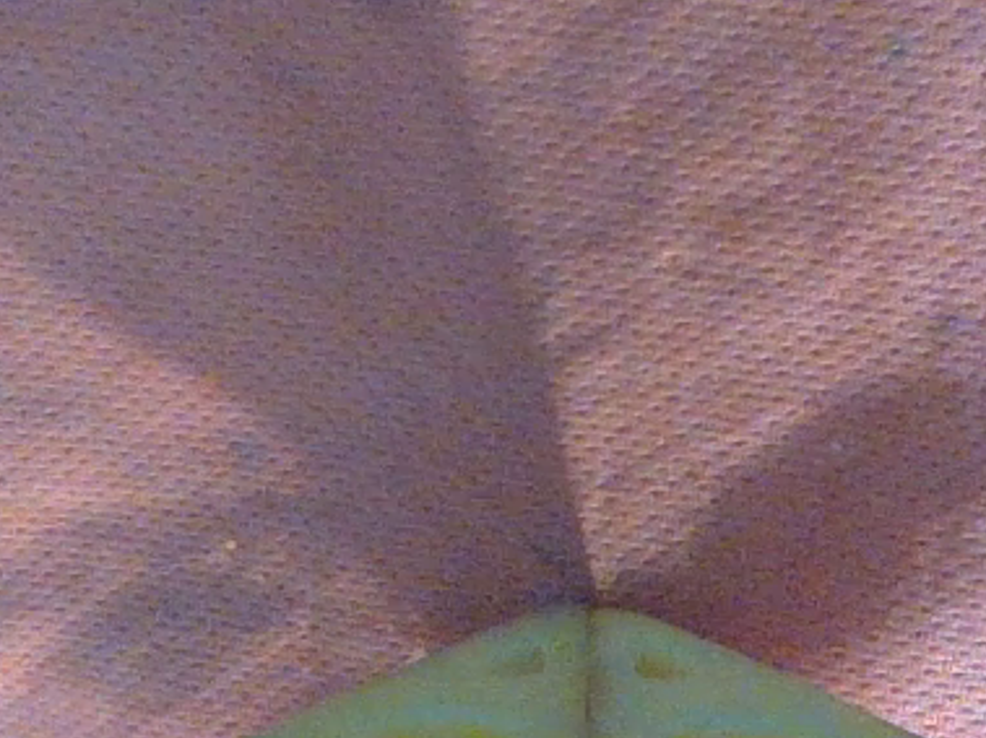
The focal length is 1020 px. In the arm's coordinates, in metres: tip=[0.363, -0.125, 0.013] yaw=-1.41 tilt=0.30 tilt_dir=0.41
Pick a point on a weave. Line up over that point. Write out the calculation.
Weave: at (784, 66)
Going straight down, the gripper lands at: (589, 664)
Gap right in the picture ≈ 0.015 m
Gap up in the picture ≈ 0.054 m
Picture right, in the arm's axes = (cos(yaw), sin(yaw)) = (cos(-1.41), sin(-1.41)) = (0.160, -0.987)
Picture up, in the arm's axes = (-sin(yaw), cos(yaw)) = (0.987, 0.160)
Move = gap right * picture right + gap up * picture up = 0.015 * (0.160, -0.987) + 0.054 * (0.987, 0.160) = (0.056, -0.006) m
New position = tip + move = (0.363, -0.125) + (0.056, -0.006) = (0.419, -0.131) m
Distance to move = sqrt(0.056^2 + (-0.006)^2) = 0.056 m
Lined up before moving (within 0.02 m)? 0.056 >= 0.02, so no
